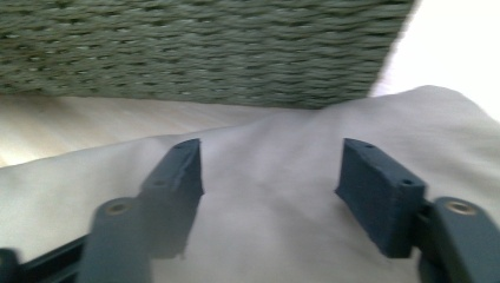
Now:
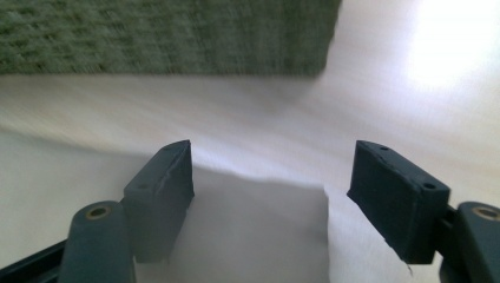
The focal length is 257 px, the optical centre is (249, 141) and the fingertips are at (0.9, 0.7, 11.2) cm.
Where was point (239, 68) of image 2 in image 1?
[272, 95]
